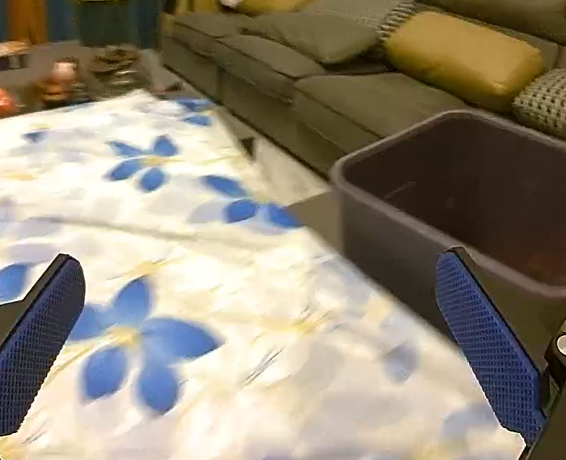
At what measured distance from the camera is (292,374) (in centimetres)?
24.9

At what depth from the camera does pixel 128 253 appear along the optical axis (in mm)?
316

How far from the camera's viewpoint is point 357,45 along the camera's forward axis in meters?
1.68

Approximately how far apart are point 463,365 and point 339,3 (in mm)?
2080

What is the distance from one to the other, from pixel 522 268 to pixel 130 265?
41.6cm

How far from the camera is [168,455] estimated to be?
19.7 cm

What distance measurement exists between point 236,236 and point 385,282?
125 mm

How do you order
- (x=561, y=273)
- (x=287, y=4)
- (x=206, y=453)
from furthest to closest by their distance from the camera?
(x=287, y=4), (x=561, y=273), (x=206, y=453)

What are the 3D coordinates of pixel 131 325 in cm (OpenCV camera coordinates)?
(-9.5, 6.4, 26.2)

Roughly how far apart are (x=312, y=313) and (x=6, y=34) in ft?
10.31

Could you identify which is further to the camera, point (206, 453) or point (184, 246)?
point (184, 246)

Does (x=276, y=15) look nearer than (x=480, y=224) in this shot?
No

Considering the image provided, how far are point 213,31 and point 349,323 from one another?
6.769 ft

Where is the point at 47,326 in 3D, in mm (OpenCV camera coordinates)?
(-54, 25, 90)

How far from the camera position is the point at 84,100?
3.091 ft

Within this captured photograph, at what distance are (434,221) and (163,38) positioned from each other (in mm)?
2509

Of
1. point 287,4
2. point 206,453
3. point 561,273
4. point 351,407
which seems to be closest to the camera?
point 206,453

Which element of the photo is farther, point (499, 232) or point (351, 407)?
point (499, 232)

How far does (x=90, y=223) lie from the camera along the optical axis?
33.7 cm

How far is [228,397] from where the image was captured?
232 mm

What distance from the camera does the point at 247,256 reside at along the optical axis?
329 mm

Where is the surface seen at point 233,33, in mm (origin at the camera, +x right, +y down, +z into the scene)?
(-244, -962, 1969)

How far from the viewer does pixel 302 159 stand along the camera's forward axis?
169.0 cm
